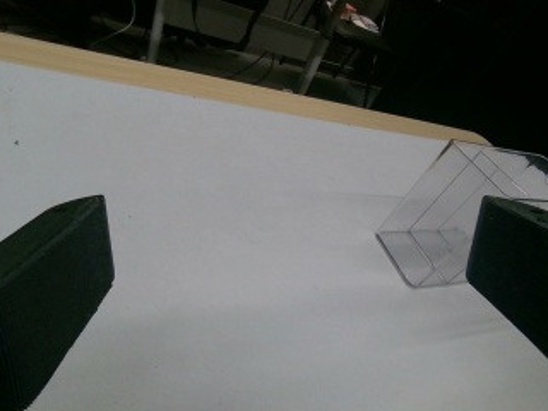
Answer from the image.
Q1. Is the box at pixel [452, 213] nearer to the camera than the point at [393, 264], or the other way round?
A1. That would be the box at pixel [452, 213].

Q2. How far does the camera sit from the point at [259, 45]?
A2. It's 1654 millimetres away.

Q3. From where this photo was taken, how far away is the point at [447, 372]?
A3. It's about 248 millimetres away.

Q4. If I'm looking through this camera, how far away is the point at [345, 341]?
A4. Close to 235 millimetres.

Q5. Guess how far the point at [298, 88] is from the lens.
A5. The point at [298, 88] sits about 1926 millimetres away.

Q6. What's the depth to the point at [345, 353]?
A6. I'd say 229 millimetres.

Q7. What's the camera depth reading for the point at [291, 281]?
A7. It's 254 millimetres away.

